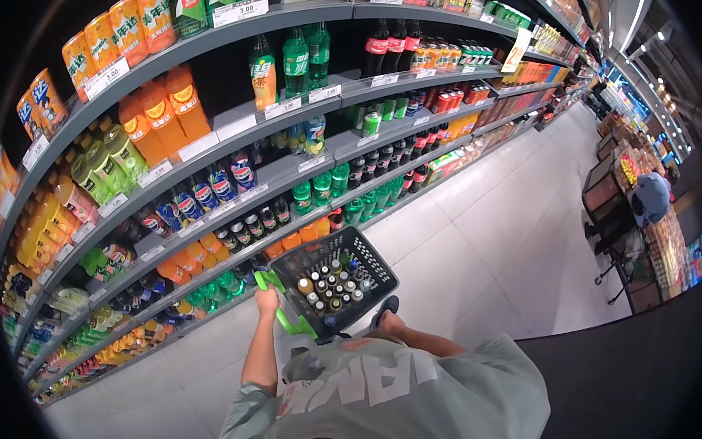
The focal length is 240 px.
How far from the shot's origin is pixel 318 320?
123.8cm

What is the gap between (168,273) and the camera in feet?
2.59

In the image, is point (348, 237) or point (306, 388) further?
point (348, 237)

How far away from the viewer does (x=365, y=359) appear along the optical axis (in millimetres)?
329

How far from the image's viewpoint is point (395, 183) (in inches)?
57.30

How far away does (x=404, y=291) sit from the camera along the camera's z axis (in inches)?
59.53

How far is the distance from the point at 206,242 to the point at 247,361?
55.5cm

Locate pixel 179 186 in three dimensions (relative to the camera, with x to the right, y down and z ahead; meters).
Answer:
(-0.479, -0.093, 0.544)

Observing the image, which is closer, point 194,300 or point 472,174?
point 194,300

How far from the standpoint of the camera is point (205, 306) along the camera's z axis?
115.6 cm

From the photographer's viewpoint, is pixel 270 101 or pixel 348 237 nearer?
pixel 270 101

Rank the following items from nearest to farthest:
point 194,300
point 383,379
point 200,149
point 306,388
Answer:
point 383,379 → point 306,388 → point 200,149 → point 194,300

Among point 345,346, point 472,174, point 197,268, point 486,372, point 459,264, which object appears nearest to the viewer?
point 486,372

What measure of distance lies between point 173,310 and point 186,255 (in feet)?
1.75

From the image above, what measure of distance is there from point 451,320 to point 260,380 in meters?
1.43

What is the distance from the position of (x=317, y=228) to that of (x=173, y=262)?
758 millimetres

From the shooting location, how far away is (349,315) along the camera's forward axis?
131.0cm

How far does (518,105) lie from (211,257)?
2607 mm

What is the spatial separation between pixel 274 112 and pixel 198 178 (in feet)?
0.93

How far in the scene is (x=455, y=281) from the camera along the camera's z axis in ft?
5.24

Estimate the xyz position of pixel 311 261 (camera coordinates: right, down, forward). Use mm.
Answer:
(-204, 218, 1228)

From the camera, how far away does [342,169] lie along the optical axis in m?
1.05

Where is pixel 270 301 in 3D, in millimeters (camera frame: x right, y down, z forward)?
(-222, 224, 612)
